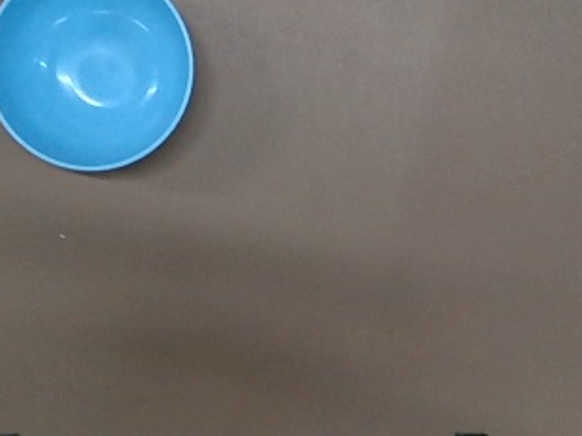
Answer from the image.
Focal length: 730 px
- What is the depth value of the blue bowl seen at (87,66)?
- About 19.5 in.
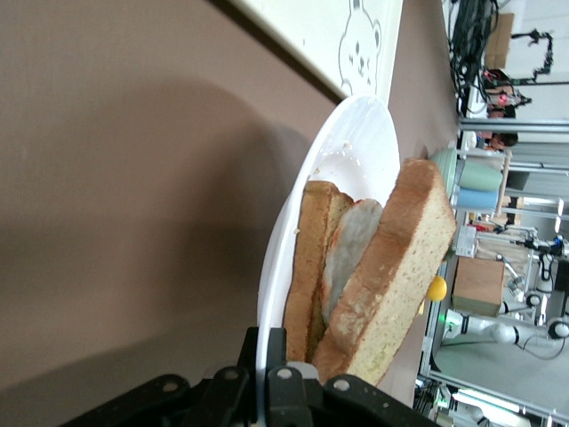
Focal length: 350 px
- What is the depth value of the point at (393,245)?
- About 6.5 in.
